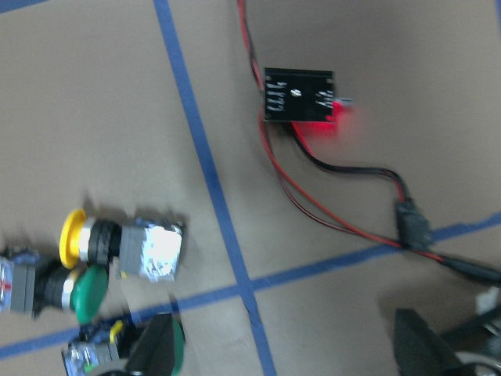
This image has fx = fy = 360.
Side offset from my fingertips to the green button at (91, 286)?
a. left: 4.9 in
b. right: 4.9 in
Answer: a.
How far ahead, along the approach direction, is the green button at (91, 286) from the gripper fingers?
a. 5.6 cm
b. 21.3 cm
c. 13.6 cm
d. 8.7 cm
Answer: d.
